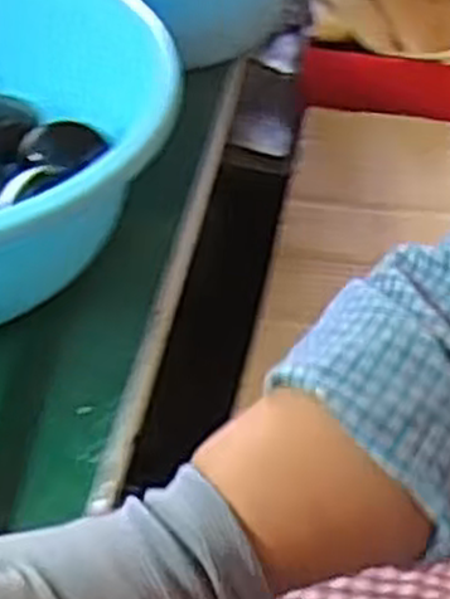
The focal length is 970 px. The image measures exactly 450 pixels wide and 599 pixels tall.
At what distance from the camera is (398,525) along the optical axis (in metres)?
0.349

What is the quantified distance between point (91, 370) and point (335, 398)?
0.351 meters

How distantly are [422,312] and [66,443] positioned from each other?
1.045 feet

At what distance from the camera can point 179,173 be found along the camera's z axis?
0.850m

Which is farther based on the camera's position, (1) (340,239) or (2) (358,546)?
(1) (340,239)

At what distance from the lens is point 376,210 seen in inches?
31.92

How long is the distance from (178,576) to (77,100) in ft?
1.704

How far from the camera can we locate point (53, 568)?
0.314 m

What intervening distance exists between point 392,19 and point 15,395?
65.0 centimetres

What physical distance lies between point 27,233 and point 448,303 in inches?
11.50

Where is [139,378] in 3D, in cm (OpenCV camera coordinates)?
(-5.6, 5.0, 64.6)

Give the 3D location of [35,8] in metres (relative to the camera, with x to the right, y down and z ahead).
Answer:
(-0.152, -0.234, 0.764)

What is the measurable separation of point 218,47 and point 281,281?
9.76 inches

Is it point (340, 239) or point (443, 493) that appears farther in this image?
point (340, 239)

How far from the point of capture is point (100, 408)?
0.627m

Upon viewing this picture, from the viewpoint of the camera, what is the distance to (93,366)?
26.35 inches

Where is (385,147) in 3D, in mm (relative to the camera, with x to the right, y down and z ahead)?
(145, -138, 867)

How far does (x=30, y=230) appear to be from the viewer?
57.4 cm

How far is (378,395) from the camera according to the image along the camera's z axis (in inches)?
13.35

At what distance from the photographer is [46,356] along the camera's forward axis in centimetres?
66.1
